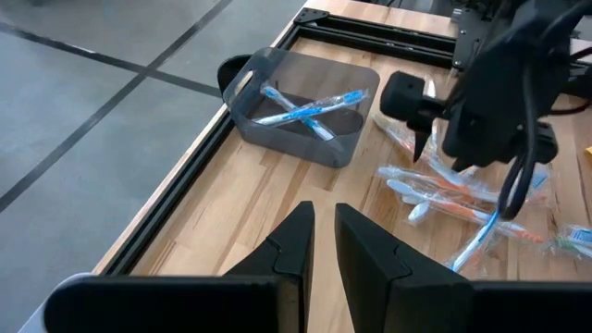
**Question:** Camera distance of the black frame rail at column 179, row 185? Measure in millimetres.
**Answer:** About 402 mm from the camera.

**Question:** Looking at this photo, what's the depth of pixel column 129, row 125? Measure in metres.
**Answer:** That's 1.685 m.

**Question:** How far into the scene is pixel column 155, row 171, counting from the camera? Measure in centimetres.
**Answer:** Approximately 149.5 cm.

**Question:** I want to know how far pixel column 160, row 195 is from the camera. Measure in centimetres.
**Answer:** The depth is 39.4 cm.

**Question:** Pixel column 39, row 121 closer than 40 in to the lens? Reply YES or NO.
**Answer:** NO

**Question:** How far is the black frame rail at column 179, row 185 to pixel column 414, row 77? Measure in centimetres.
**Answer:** ~32.8 cm

